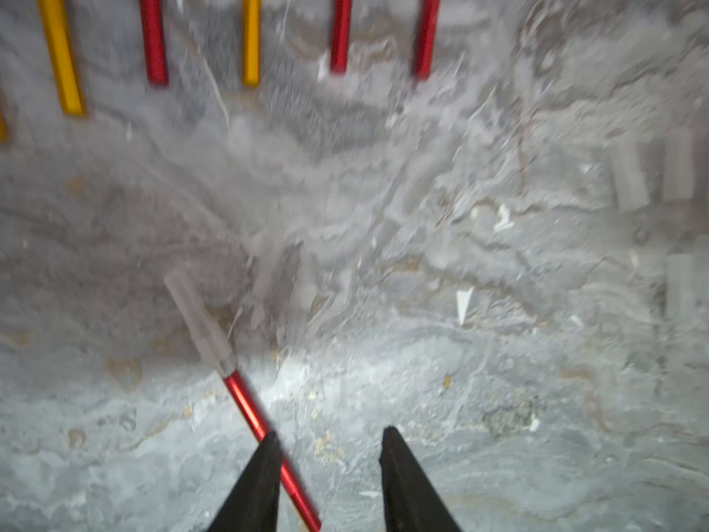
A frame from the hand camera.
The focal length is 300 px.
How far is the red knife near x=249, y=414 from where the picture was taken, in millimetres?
It's roughly 137 millimetres from the lens.
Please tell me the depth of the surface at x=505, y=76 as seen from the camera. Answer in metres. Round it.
Roughly 0.16 metres from the viewpoint.
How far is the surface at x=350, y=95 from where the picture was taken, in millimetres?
I'd say 140 millimetres.
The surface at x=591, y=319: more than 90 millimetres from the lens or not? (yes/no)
Yes.
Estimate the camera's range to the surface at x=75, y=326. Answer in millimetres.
114 millimetres.
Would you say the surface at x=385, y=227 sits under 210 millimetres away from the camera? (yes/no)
Yes.
